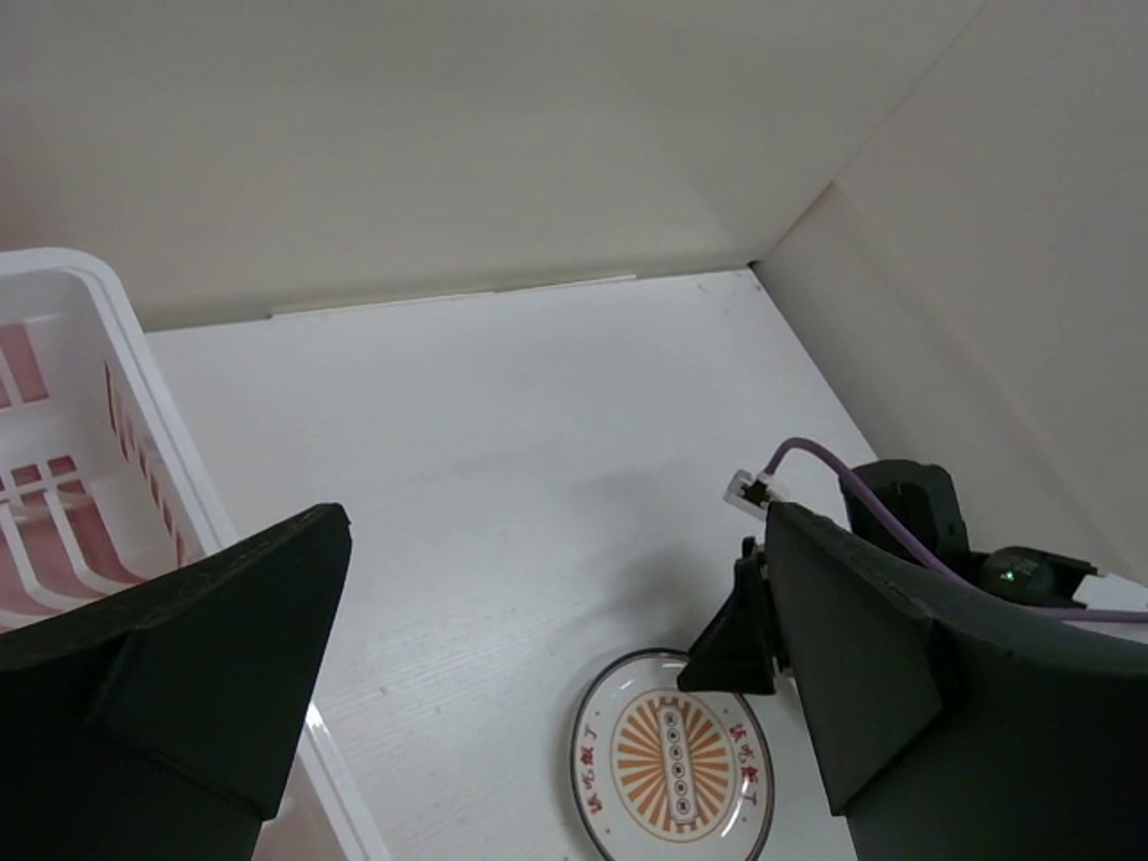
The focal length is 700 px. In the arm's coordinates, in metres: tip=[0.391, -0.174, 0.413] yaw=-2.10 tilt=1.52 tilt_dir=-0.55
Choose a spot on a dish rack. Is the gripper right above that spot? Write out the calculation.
Dish rack: at (110, 503)
Spot straight below the gripper: (327, 801)
Gap right in the image ~ -0.165 m
Gap up in the image ~ 0.144 m
Image right, in the arm's axes = (cos(yaw), sin(yaw)) = (cos(-2.10), sin(-2.10)) = (-0.505, -0.863)
Image up, in the arm's axes = (-sin(yaw), cos(yaw)) = (0.863, -0.505)
Move = gap right * image right + gap up * image up = -0.165 * (-0.505, -0.863) + 0.144 * (0.863, -0.505) = (0.208, 0.070) m
New position = tip + move = (0.391, -0.174) + (0.208, 0.070) = (0.599, -0.104) m
Distance to move = sqrt(0.208**2 + 0.070**2) = 0.219 m
Lined up (within 0.02 m)? 0.219 >= 0.02, so no
